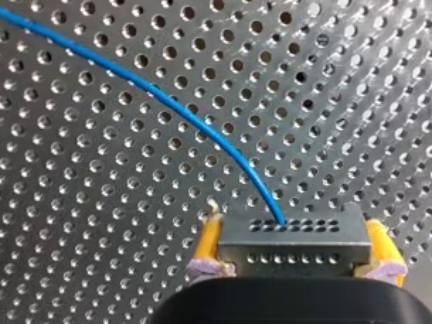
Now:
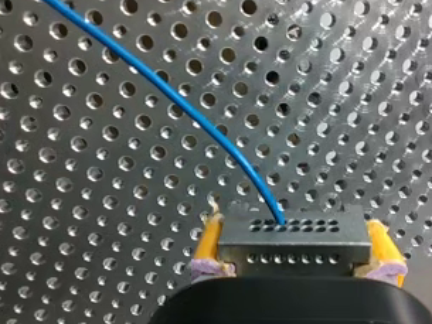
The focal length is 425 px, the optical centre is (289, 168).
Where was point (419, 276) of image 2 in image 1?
[424, 279]
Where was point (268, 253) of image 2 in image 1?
moved
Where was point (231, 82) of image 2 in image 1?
[274, 107]
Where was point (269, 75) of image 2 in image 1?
[305, 102]
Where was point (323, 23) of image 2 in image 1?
[352, 62]
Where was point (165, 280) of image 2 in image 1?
hidden
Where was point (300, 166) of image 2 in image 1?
[326, 178]
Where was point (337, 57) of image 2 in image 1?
[362, 89]
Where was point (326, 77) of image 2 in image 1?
[352, 105]
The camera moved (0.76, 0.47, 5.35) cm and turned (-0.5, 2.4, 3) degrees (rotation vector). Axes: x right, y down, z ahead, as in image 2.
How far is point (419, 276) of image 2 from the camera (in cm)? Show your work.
In image 1: (424, 279)
Lens distortion: small
With the camera's turn undone = (424, 279) rotated by (0.5, -2.4, -3) degrees = (410, 267)
Shift in x = 410 - 419 = -9 px, too small to triangulate
Depth ~ 31.4 cm
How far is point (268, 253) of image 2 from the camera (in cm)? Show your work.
In image 1: it moved, so can't triangulate
Depth ~ 11.4 cm
